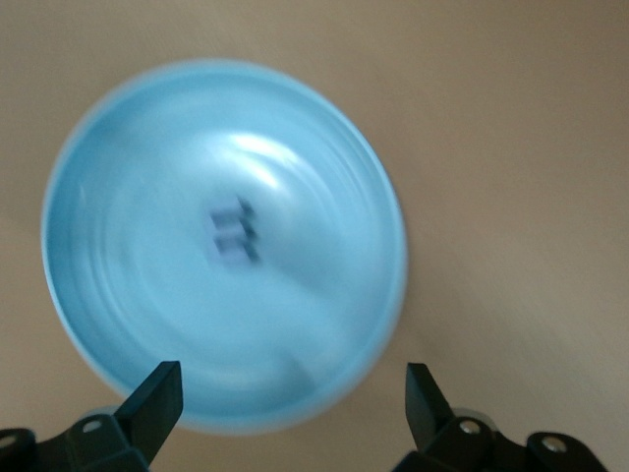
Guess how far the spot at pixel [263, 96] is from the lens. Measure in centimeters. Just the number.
20.4
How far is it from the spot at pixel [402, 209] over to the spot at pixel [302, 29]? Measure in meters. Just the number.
0.117
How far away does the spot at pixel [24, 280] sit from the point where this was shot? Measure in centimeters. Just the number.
24.4
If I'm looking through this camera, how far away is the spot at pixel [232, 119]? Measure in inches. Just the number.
8.3
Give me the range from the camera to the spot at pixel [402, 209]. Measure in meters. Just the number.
0.221
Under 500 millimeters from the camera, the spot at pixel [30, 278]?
yes
